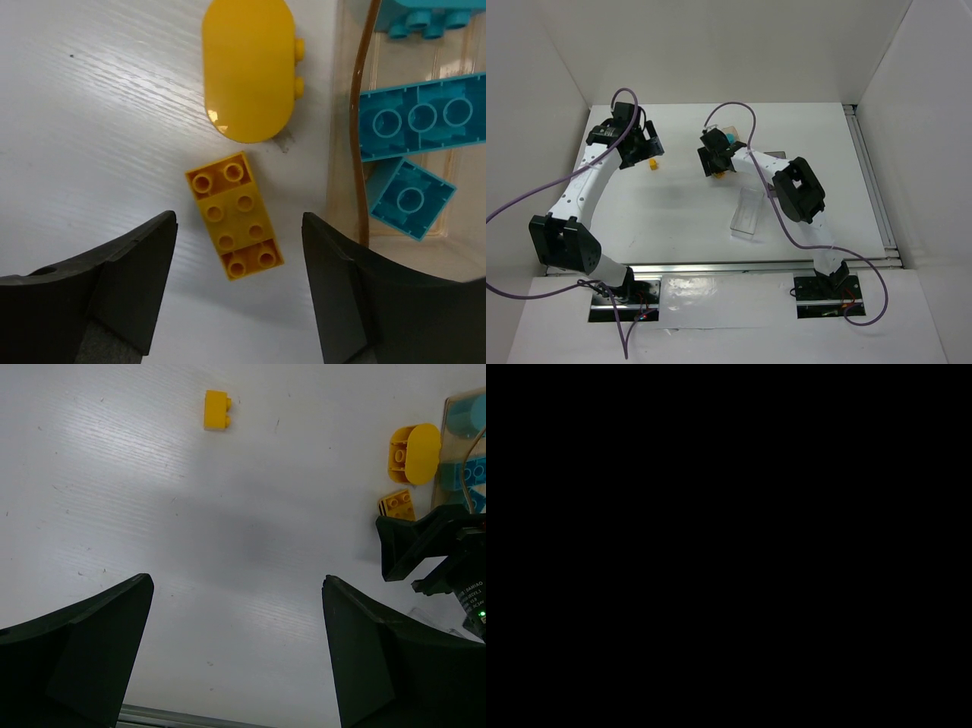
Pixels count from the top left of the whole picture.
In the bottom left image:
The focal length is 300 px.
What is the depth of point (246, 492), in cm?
32.6
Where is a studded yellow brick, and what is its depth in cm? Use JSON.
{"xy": [399, 505], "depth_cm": 34.3}
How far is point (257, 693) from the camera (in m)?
0.41
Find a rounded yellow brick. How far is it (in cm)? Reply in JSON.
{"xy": [414, 451], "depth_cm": 31.2}
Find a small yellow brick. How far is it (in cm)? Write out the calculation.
Location: (216, 409)
Edge pixels: (217, 390), (217, 429)
Size in the image = 429 - 390 = 39 px
Physical size ≈ 3.3 cm
Distance = focal length · physical size / size in the image = 300 · 3.3 / 39 = 25.4 cm
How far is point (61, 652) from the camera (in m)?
0.08
